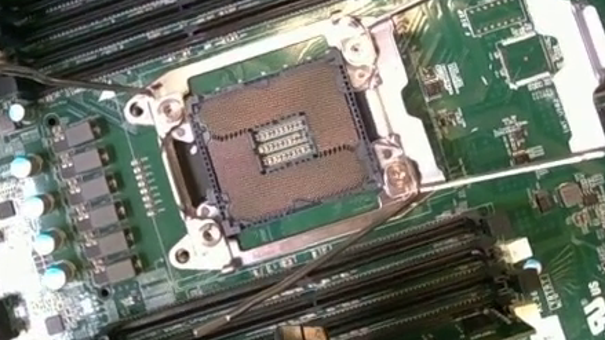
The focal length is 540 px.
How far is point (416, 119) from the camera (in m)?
0.181
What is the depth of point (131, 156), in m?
0.201
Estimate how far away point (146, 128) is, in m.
0.201
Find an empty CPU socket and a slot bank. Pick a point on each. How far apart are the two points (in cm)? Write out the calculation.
Empty CPU socket: at (274, 152), depth ≈ 19.7 cm
Slot bank: at (303, 303), depth ≈ 19.2 cm
Gap across the image ≈ 5.5 cm
Depth gap = 19.7 − 19.2 = 0.5 cm
Total distance = √(gap across the image² + depth gap²) = √(5.5² + 0.5²) = 5.5 cm
